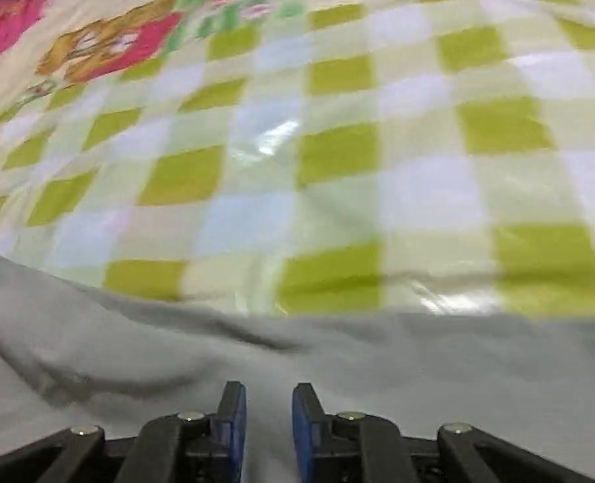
**Question:** Guess how far the spot at column 21, row 473 is from the lens. Use millimetres.
**Answer:** 65

**Question:** Quick one: depth of the spot at column 552, row 221, in millimetres?
**Answer:** 231

**Question:** which is deeper the spot at column 381, row 326 or the spot at column 73, row 204
**Answer:** spot at column 73, row 204

**Question:** please estimate depth for the spot at column 396, row 161
Use millimetres.
**Answer:** 292

**Question:** the spot at column 145, row 33 further from lens than the spot at column 459, row 406
Yes or no?
**Answer:** yes

